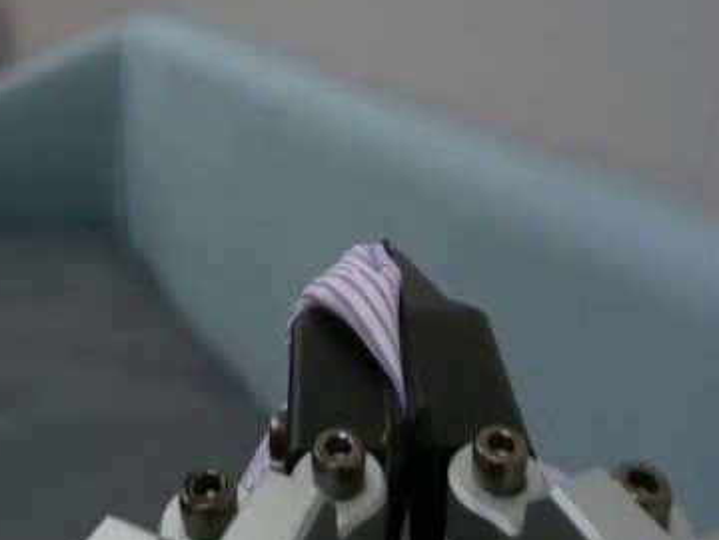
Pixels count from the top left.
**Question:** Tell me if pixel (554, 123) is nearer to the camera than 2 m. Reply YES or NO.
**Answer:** YES

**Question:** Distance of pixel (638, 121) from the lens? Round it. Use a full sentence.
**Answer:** Seen from the camera, pixel (638, 121) lies at a depth of 0.61 m.

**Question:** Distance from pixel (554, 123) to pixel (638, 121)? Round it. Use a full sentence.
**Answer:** Between pixel (638, 121) and pixel (554, 123), the distance is 0.09 m.

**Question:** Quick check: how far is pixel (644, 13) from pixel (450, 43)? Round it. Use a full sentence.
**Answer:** The straight-line distance between pixel (644, 13) and pixel (450, 43) is 0.22 m.

